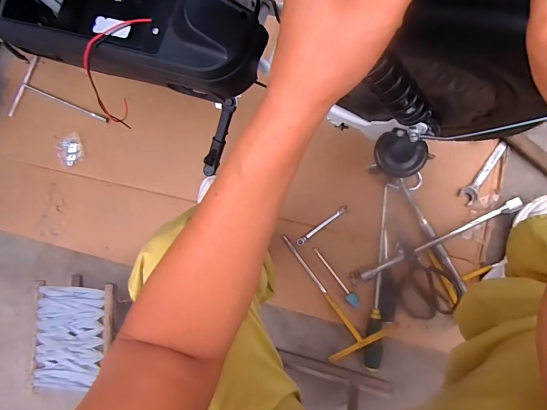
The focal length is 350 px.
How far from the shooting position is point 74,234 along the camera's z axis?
0.89 m

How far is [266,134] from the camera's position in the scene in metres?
0.22

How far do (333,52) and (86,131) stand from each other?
880mm

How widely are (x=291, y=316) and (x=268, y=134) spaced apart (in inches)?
26.05

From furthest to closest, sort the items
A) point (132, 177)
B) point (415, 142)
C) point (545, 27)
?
1. point (132, 177)
2. point (415, 142)
3. point (545, 27)

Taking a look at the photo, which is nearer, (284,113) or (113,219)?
(284,113)

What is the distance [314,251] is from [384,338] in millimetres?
230

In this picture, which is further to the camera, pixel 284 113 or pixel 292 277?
pixel 292 277

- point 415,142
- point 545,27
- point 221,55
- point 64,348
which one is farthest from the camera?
point 64,348

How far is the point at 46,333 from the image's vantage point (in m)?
0.72

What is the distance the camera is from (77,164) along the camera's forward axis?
88.0 centimetres

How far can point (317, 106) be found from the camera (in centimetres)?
20.9

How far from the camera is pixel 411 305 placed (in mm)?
745

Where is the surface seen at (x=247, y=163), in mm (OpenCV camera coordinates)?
(-17, -27, 225)

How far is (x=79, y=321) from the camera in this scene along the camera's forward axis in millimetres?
727

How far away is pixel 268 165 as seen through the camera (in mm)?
223

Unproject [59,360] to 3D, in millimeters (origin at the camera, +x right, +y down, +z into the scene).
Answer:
(-458, 333, 712)

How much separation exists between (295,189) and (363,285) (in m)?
0.26

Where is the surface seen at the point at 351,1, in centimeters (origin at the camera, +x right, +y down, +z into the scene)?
(4.0, -10.6, 18.3)

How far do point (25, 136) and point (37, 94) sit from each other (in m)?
0.12

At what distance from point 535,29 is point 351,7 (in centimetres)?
8.8

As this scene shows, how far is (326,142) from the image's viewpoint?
2.589 feet

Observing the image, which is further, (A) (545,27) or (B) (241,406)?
(B) (241,406)
